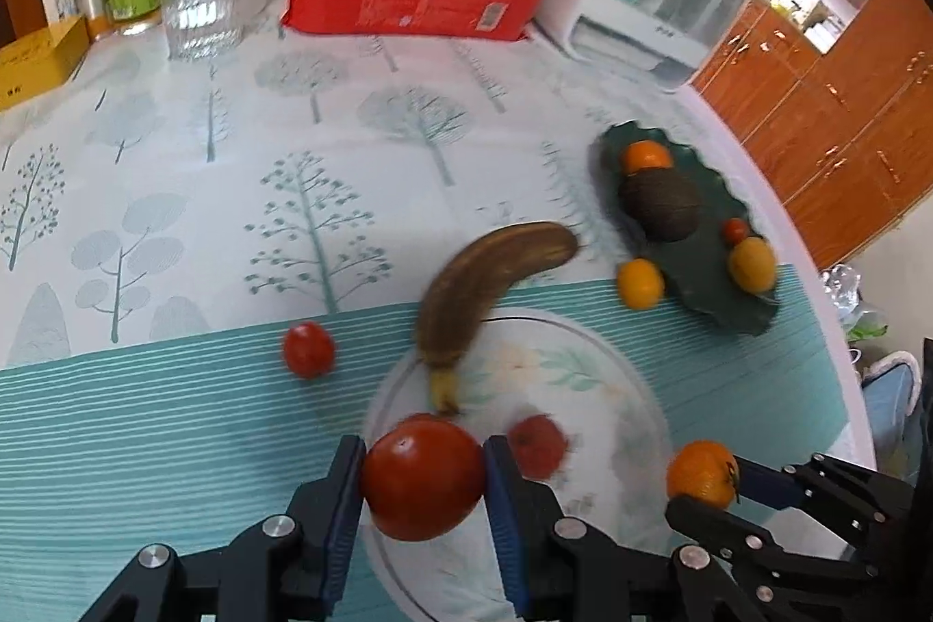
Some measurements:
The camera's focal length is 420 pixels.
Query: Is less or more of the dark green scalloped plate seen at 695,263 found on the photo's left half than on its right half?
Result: Less
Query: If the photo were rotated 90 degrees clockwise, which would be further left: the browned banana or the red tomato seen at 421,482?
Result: The red tomato
